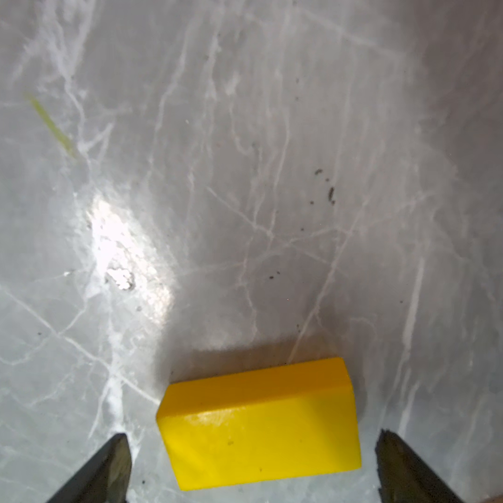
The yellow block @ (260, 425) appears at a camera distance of 9.6 centimeters.
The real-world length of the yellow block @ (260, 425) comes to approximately 5.9 centimeters.
